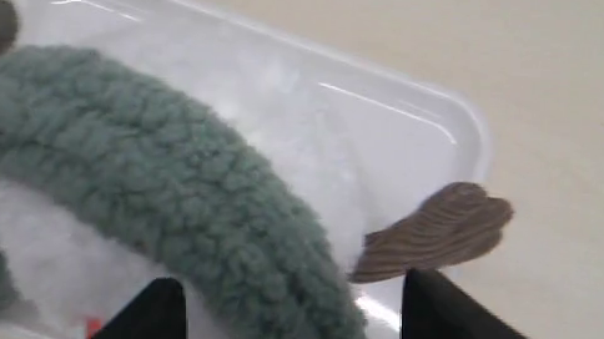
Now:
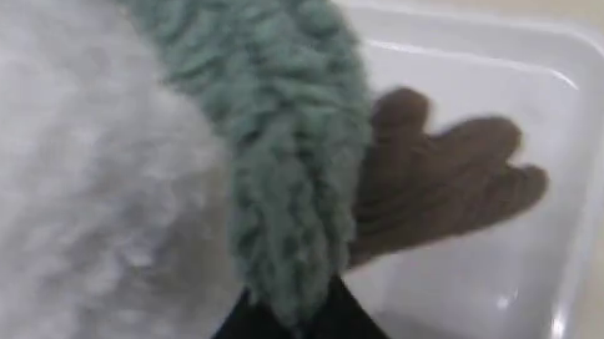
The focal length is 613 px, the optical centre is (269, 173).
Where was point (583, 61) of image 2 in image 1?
[460, 123]
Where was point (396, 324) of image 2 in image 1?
hidden
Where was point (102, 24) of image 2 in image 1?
[319, 117]
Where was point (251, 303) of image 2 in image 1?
on the gripper
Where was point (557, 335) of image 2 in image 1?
hidden
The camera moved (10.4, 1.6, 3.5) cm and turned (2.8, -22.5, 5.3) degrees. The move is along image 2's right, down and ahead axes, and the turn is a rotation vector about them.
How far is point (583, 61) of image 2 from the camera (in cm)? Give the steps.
In image 1: (460, 123)
Lens distortion: small
With the camera's turn undone = (460, 123) rotated by (-2.8, 22.5, -5.3) degrees = (772, 111)
Parallax in x = 772 − 583 = 189 px
Pixels from centre = 772 − 269 = 503 px
Depth = (focal length × move right − pixels from centre × move ahead) ÷ parallax = (613 × 10.4 − 503 × 3.5) ÷ 189 = (6375.2 − 1760.5) ÷ 189 = 4614.7 ÷ 189 = 24.4 cm
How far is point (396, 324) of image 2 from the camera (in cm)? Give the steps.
In image 1: hidden, so can't triangulate
Depth by eye ≈ 24.6 cm
